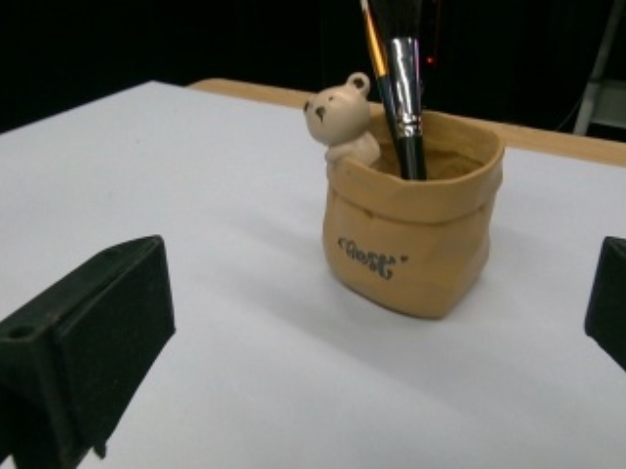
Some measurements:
(1) Can you tell if the point at x=267, y=69 is more than 3 meters away from the camera? Reply YES or NO.
Solution: NO
(2) Is the point at x=411, y=352 farther from the camera than the point at x=118, y=47, or is it the other way around? Tell me briefly.
Solution: It's the point at x=118, y=47.
(3) camera to the point at x=79, y=260 distance pls
Tell me briefly.
Solution: It's roughly 0.28 meters from the lens.
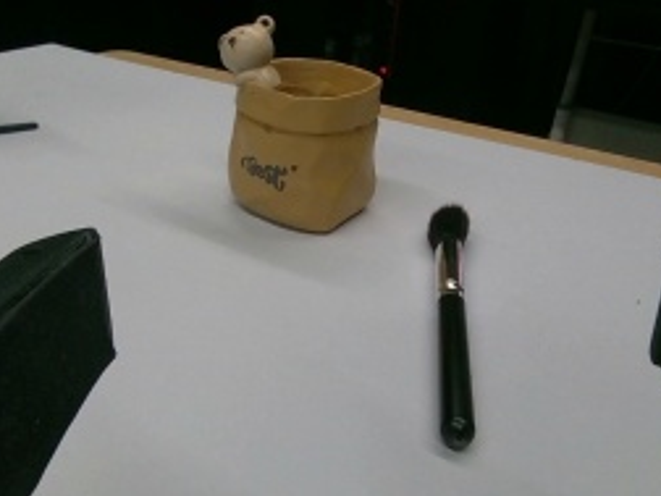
(4) Can you tell if the point at x=69, y=481 is more than 0.09 meters away from the camera? Reply YES or NO.
Solution: YES
(5) Is the point at x=111, y=297 farther from the camera than the point at x=35, y=74, or is it the other way around? Tell me briefly.
Solution: It's the point at x=35, y=74.
(6) camera to the point at x=434, y=384 distance pls
Tell me briefly.
Solution: It's roughly 0.22 meters from the lens.
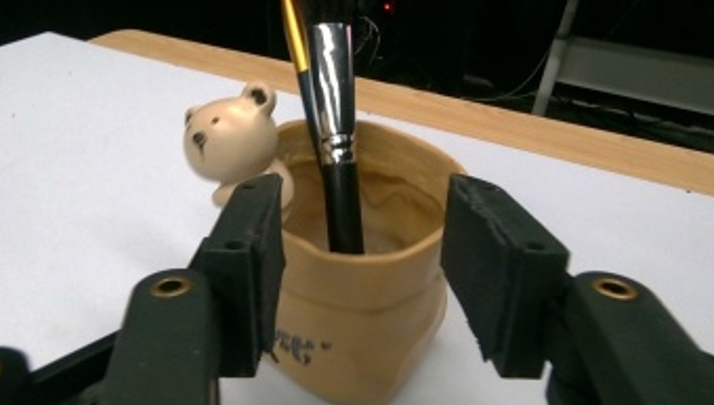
(7) Can you tell if the point at x=341, y=198 is more than 0.1 meters away from the camera? Reply YES or NO.
Solution: YES
(8) Is the point at x=61, y=143 farther from the camera than the point at x=656, y=311, or is it the other way around? Tell me briefly.
Solution: It's the point at x=61, y=143.
(9) camera to the point at x=505, y=275 distance pls
Tell me briefly.
Solution: It's roughly 0.07 meters from the lens.
